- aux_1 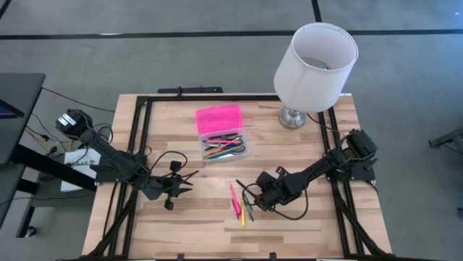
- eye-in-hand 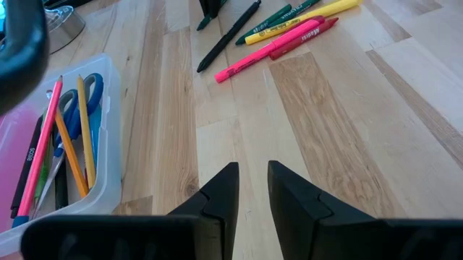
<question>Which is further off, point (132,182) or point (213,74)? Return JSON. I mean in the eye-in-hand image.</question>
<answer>{"answer": "point (213,74)"}</answer>
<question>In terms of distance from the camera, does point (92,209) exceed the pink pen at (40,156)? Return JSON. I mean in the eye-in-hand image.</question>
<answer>{"answer": false}</answer>
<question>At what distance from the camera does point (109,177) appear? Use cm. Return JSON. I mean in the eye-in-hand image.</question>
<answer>{"answer_cm": 19.2}</answer>
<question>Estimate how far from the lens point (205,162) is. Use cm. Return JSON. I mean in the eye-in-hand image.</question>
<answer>{"answer_cm": 20.6}</answer>
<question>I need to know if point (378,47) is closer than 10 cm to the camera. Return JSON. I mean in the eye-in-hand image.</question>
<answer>{"answer": false}</answer>
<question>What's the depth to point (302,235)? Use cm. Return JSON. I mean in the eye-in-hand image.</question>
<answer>{"answer_cm": 6.5}</answer>
